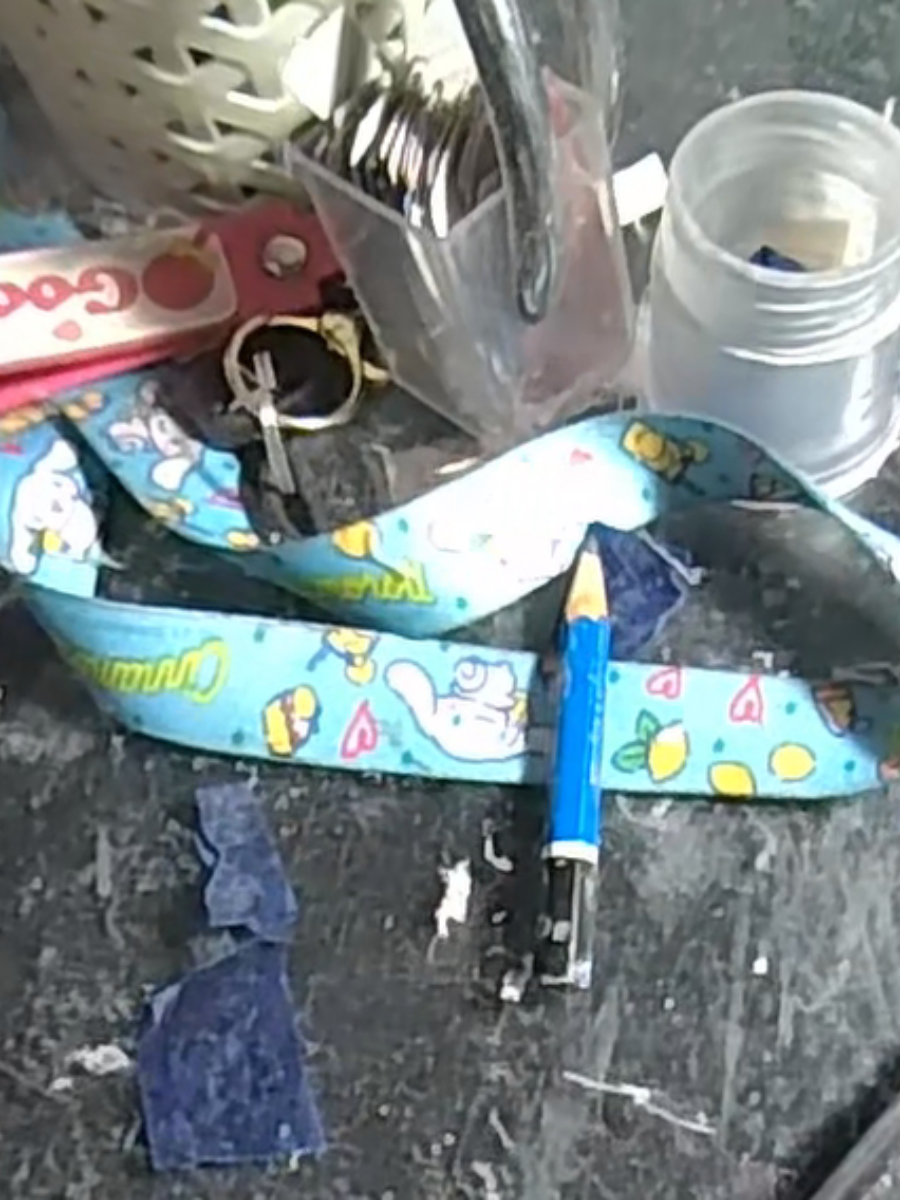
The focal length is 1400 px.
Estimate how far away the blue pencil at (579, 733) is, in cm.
20.4
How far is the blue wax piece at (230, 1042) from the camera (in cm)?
18.7
